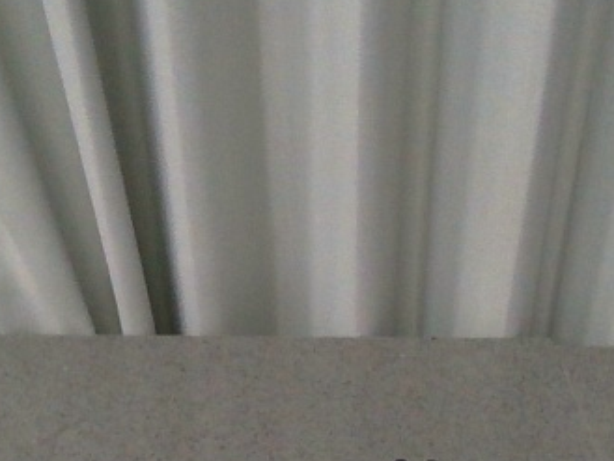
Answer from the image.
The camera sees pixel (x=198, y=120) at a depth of 58.8 centimetres.
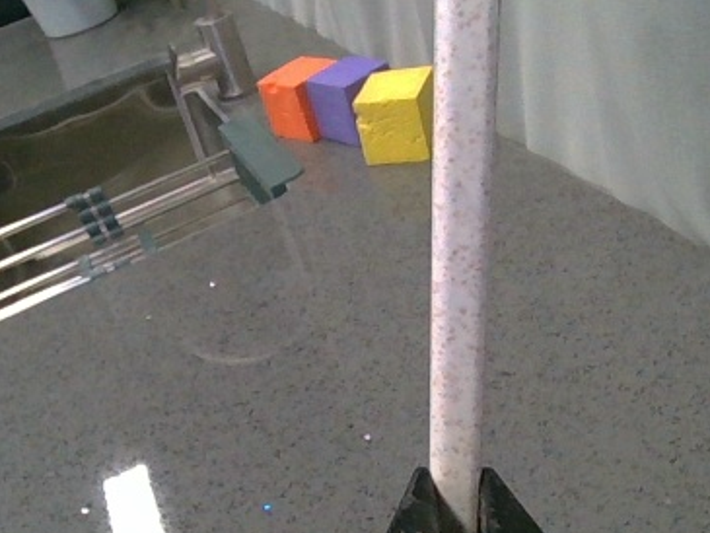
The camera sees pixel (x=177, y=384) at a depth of 51.7 centimetres.
